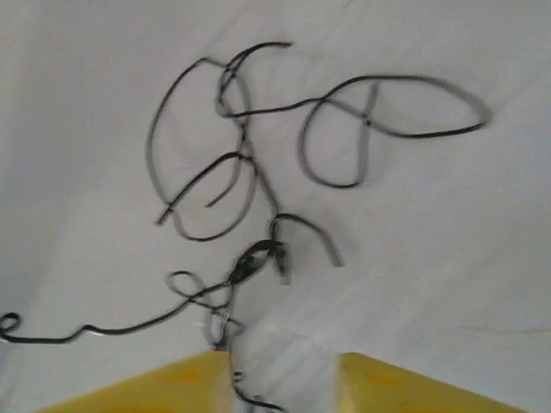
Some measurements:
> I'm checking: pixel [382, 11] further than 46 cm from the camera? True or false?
false
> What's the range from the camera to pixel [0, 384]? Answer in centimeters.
39.3 cm
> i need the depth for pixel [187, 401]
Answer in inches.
2.8 in
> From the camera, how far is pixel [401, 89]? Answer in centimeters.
19.6 cm
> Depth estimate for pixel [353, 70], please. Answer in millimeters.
207 mm
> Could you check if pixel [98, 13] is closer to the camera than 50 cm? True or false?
true
